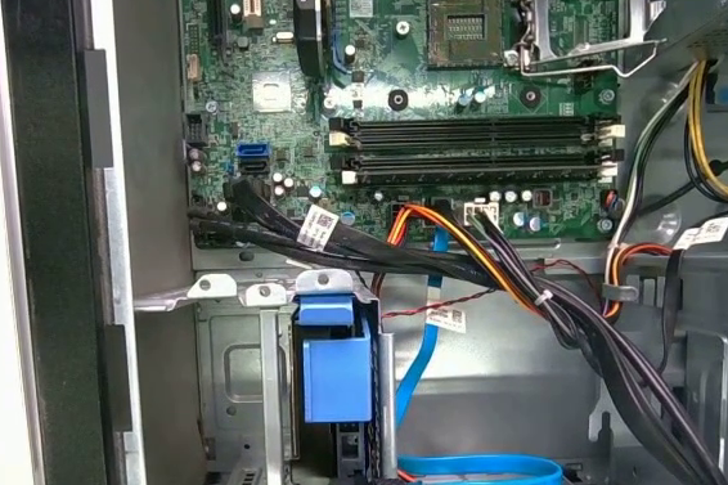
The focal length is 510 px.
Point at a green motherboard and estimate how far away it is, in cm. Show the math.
Position in the image: (416, 71)
Edge pixels: (185, 115), (615, 115)
Size in the image = 615 - 185 = 430 px
Physical size ≈ 23.8 cm
Depth = focal length * physical size / size in the image = 510 * 23.8 / 430 = 28.2 cm
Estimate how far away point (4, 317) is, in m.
0.140
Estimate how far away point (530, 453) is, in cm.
32.6
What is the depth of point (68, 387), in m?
0.142
